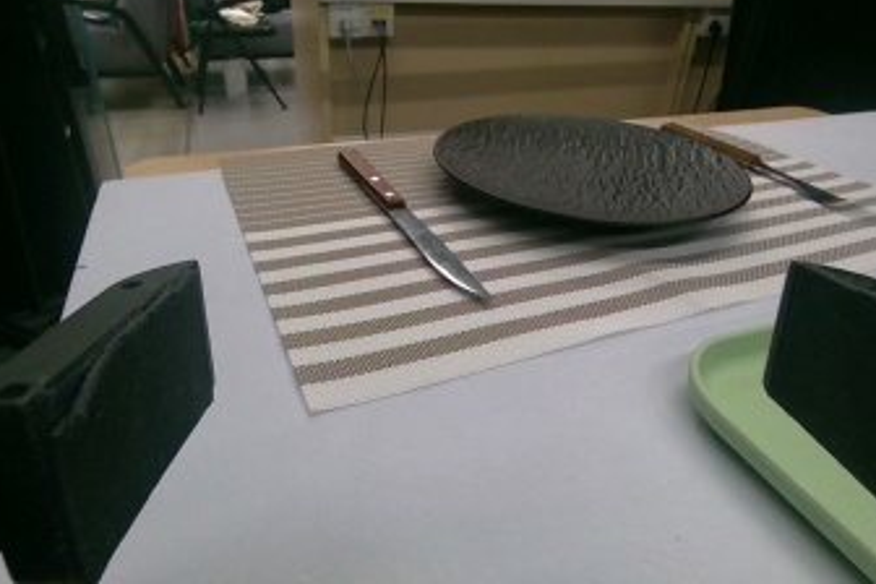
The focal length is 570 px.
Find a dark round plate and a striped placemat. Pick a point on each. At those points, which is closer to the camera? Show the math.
Dark round plate: at (590, 170), depth ~ 40.7 cm
Striped placemat: at (554, 282), depth ~ 28.7 cm
Comparison: 28.7 < 40.7
Closer: striped placemat
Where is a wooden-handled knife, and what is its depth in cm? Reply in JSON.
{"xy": [415, 220], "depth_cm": 32.9}
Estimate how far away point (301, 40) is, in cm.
181.1
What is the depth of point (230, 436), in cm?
19.1
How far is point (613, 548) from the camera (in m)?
0.16
